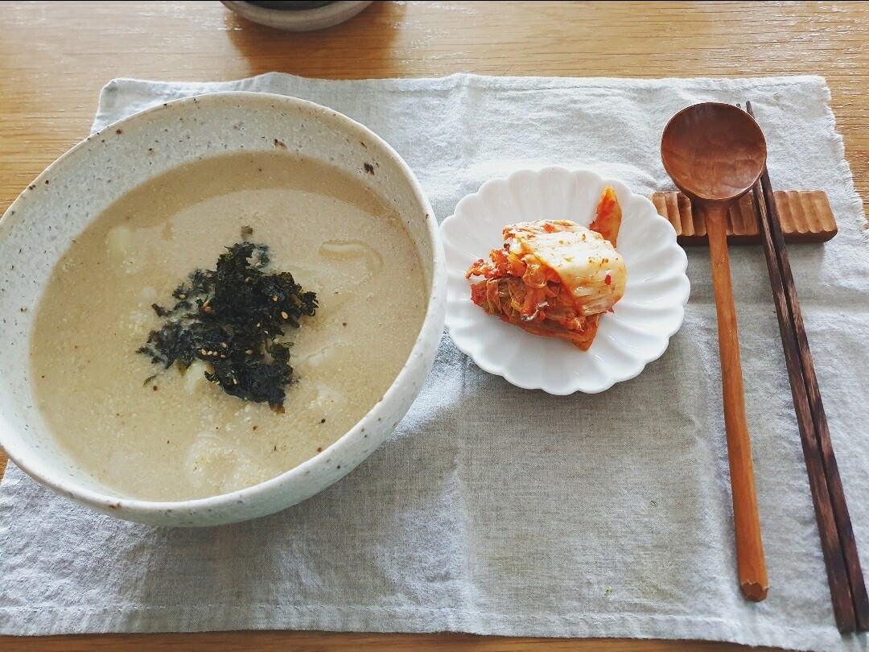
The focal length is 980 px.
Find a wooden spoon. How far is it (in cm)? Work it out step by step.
Pixel: (713, 186)
Opposite edges: (709, 102), (754, 600)
Span in the image = √((754 − 709)² + (600 − 102)²) = 500 px
True span ≈ 21.6 cm
Distance = focal length × true span / span in the image = 980 × 21.6 / 500 = 42.3 cm
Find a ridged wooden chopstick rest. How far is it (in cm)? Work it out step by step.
Pixel: (743, 218)
Opposite edges: (658, 211), (835, 218)
Span in the image = √((835 − 658)² + (218 − 211)²) = 177 px
True span ≈ 7.6 cm
Distance = focal length × true span / span in the image = 980 × 7.6 / 177 = 42.1 cm
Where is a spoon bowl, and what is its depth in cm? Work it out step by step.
Pixel: (714, 151)
Opposite edges: (663, 134), (763, 167)
Span in the image = √((763 − 663)² + (167 − 134)²) = 105 px
True span ≈ 4.6 cm
Distance = focal length × true span / span in the image = 980 × 4.6 / 105 = 42.9 cm
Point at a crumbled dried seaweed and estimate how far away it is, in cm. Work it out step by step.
Pixel: (234, 325)
Opposite edges: (145, 381), (302, 289)
Span in the image = √((302 − 145)² + (381 − 289)²) = 182 px
True span ≈ 6.8 cm
Distance = focal length × true span / span in the image = 980 × 6.8 / 182 = 36.6 cm
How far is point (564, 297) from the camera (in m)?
0.378
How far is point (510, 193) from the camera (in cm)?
42.6
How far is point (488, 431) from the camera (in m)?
0.385
